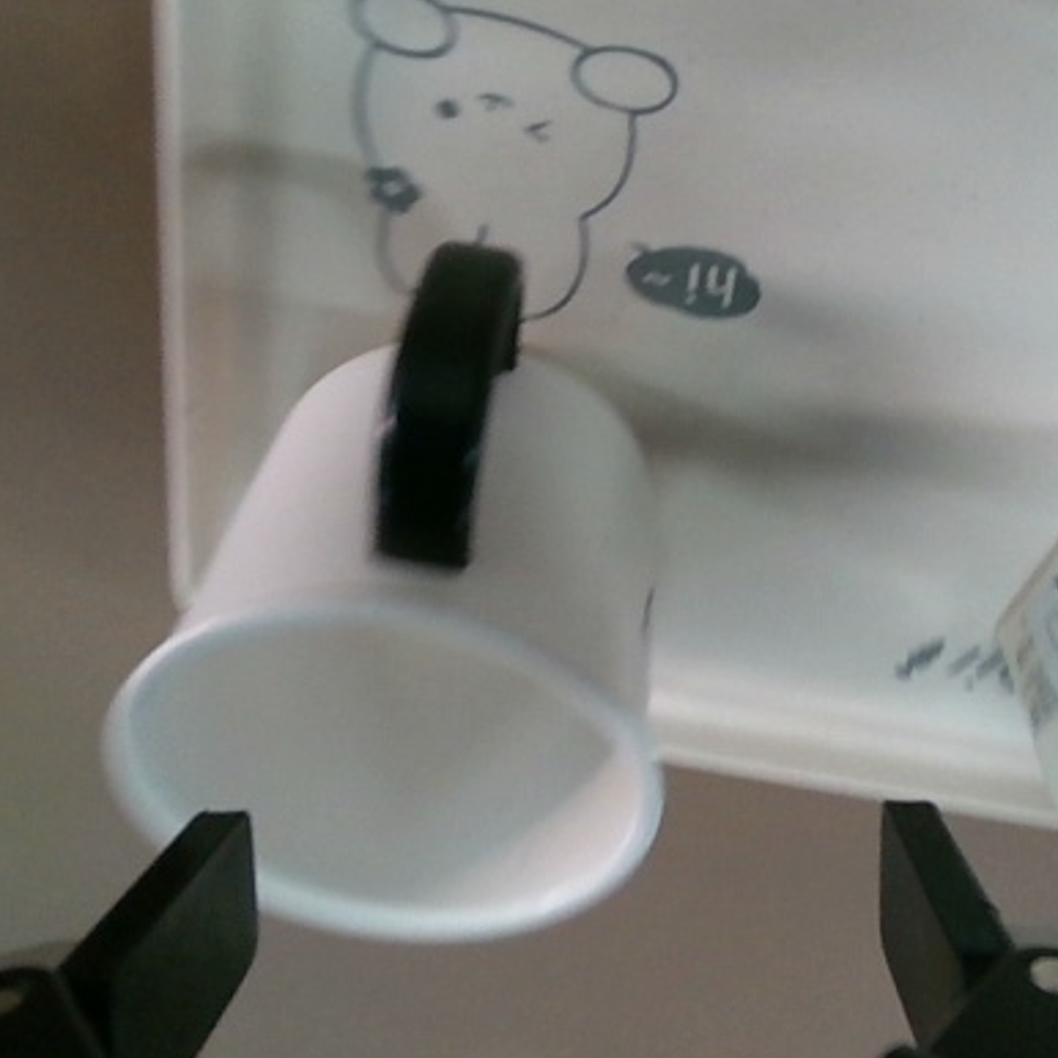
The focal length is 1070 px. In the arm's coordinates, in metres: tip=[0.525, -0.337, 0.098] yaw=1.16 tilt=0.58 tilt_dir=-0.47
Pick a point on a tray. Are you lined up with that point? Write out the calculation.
Tray: pixel (908, 174)
Spot straight below the gripper: (608, 458)
Offset right in the picture ≈ 0.059 m
Offset up in the picture ≈ 0.063 m
Picture right, in the arm's axes = (cos(yaw), sin(yaw)) = (cos(1.16), sin(1.16)) = (0.399, 0.917)
Picture up, in the arm's axes = (-sin(yaw), cos(yaw)) = (-0.917, 0.399)
Move = offset right × picture right + offset up × picture up = 0.059 × (0.399, 0.917) + 0.063 × (-0.917, 0.399) = (-0.034, 0.079) m
New position = tip + move = (0.525, -0.337) + (-0.034, 0.079) = (0.491, -0.258) m
Distance to move = √((-0.034)² + 0.079²) = 0.086 m
Lined up (within 0.02 m)? 0.086 ≥ 0.02, so no
